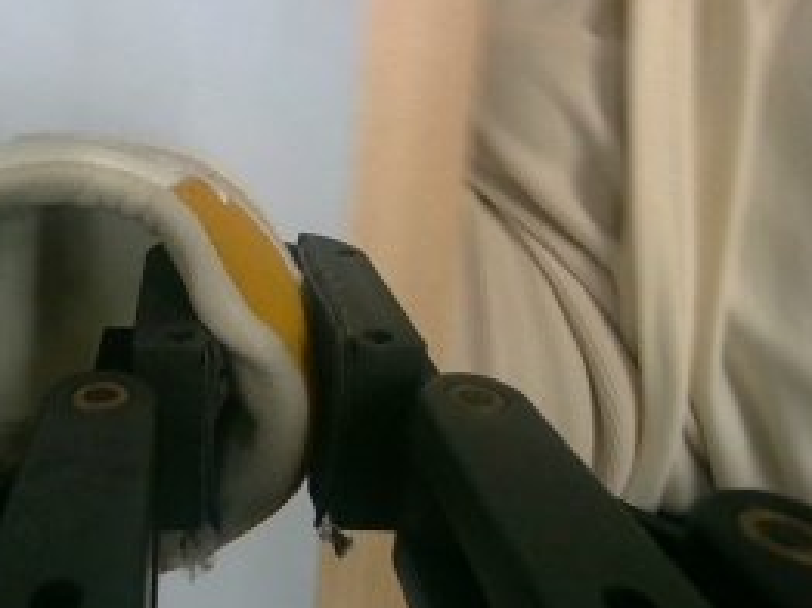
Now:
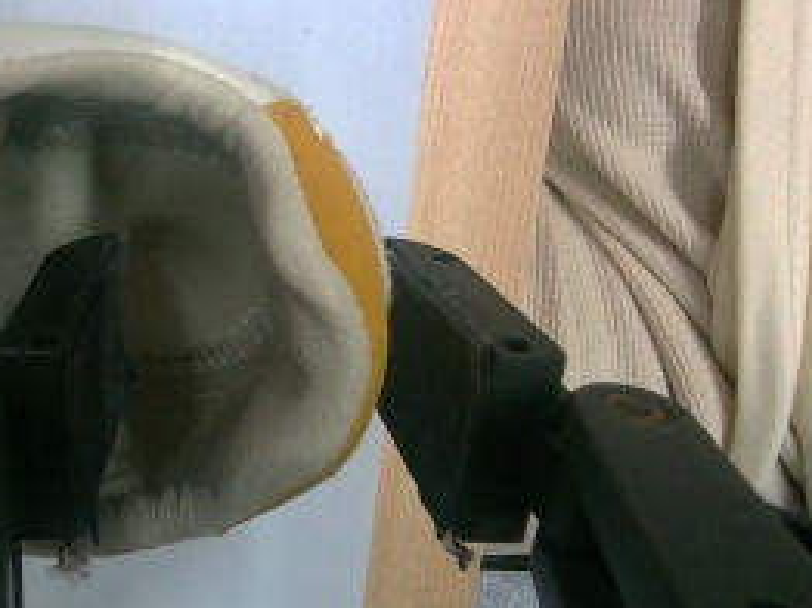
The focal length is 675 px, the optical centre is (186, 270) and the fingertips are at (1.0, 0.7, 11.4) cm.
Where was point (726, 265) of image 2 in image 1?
[628, 266]
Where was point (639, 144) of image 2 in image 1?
[549, 160]
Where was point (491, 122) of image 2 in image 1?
[413, 127]
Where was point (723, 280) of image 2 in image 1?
[626, 279]
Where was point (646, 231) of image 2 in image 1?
[559, 234]
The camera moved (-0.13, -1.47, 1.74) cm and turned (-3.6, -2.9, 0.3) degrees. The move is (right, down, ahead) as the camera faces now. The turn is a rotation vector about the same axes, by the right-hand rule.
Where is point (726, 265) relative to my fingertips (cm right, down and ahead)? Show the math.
Match in image 1: (628, 266)
Lens distortion: small
Without the rotation = (628, 266) rotated by (3.6, 2.9, -0.3) degrees = (680, 220)
Parallax in x = 680 - 726 = -46 px
Pixels from centre = 680 - 186 = 494 px
Depth = (focal length · move right - pixels from centre · move ahead) / parallax = (675 · (-0.13) - 494 · 1.74) / (-46) = (-87.75 - 859.56) / (-46) = -947.31 / (-46) = 20.6 cm
Right of the camera ≈ 16.7 cm
Down from the camera ≈ -0.2 cm
From the fingertips = (right, down, depth) - fingertips = (16.7, -0.2, 20.6) - (1.0, 0.7, 11.4) = (15.7, -0.9, 9.2) cm
If I closed now, would that point be between the fingertips? no
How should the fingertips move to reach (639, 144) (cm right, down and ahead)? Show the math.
Match in image 1: (549, 160)
Lens distortion: small
Without the rotation = (549, 160) rotated by (3.6, 2.9, -0.3) degrees = (599, 110)
Parallax in x = 599 - 639 = -40 px
Pixels from centre = 599 - 186 = 413 px
Depth = (focal length · move right - pixels from centre · move ahead) / parallax = (675 · (-0.13) - 413 · 1.74) / (-40) = (-87.75 - 718.62) / (-40) = -806.37 / (-40) = 20.2 cm
Right of the camera = (x - centre x) · depth / focal length = (639 - 186) · 20.2 / 675 = 13.6 cm
Down from the camera = (y - centre y) · depth / focal length = (144 - 270) · 20.2 / 675 = -3.8 cm
From the fingertips = (right, down, depth) - fingertips = (13.6, -3.8, 20.2) - (1.0, 0.7, 11.4) = (12.6, -4.5, 8.8) cm
If I closed now, would that point be between the fingertips? no
